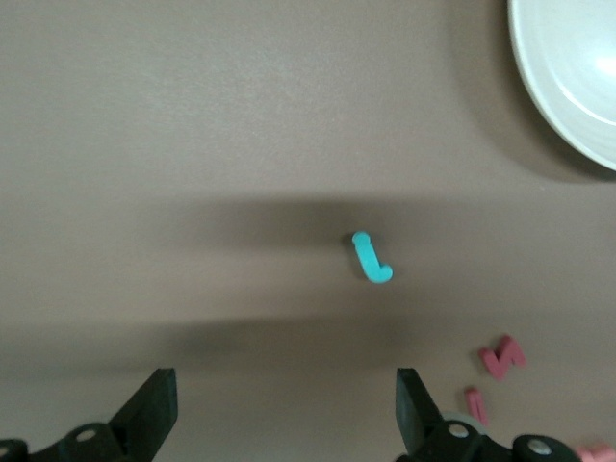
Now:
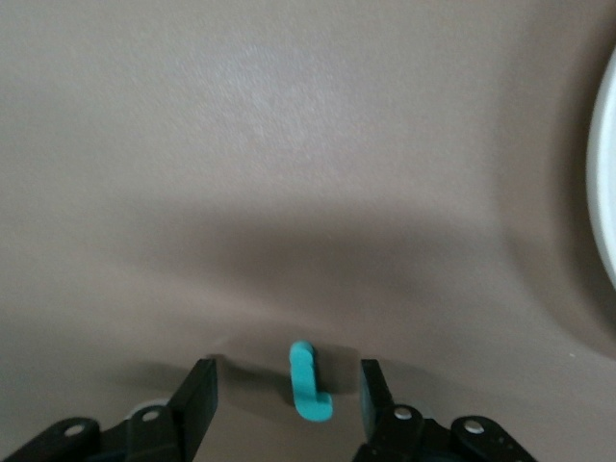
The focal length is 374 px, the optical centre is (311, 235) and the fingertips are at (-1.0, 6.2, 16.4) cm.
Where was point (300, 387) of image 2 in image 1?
[367, 262]
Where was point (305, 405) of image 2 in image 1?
[373, 272]
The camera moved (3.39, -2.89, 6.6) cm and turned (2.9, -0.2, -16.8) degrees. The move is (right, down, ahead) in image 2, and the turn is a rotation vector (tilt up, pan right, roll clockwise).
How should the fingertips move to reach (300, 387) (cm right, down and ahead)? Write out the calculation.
Same point in image 1: (367, 262)
Lens distortion: small
With the camera's turn undone = (367, 262) rotated by (-2.9, 0.2, 16.8) degrees = (356, 296)
Disparity in y = 296 - 387 = -91 px
Pixels from centre = 296 - 235 = 61 px
Depth = (focal length · move down - pixels from centre · move ahead) / disparity = (374 · (-2.89) - 61 · 6.6) / (-91) = (-1080.86 - 402.6) / (-91) = -1483.46 / (-91) = 16.3 cm
Right of the camera = (x - centre x) · depth / focal length = (300 - 311) · 16.3 / 374 = -0.5 cm
Down from the camera = (y - centre y) · depth / focal length = (387 - 235) · 16.3 / 374 = 6.6 cm
From the fingertips = (right, down, depth) - fingertips = (-0.5, 6.6, 16.3) - (-1.0, 6.2, 16.4) = (0.5, 0.4, -0.1) cm
Between the fingers? yes
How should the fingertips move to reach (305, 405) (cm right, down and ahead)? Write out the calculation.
Same point in image 1: (373, 272)
Lens distortion: small
With the camera's turn undone = (373, 272) rotated by (-2.9, 0.2, 16.8) degrees = (359, 308)
Disparity in y = 308 - 405 = -97 px
Pixels from centre = 308 - 235 = 73 px
Depth = (focal length · move down - pixels from centre · move ahead) / disparity = (374 · (-2.89) - 73 · 6.6) / (-97) = (-1080.86 - 481.8) / (-97) = -1562.66 / (-97) = 16.1 cm
Right of the camera = (x - centre x) · depth / focal length = (305 - 311) · 16.1 / 374 = -0.3 cm
Down from the camera = (y - centre y) · depth / focal length = (405 - 235) · 16.1 / 374 = 7.3 cm
From the fingertips = (right, down, depth) - fingertips = (-0.3, 7.3, 16.1) - (-1.0, 6.2, 16.4) = (0.7, 1.1, -0.3) cm
Between the fingers? maybe
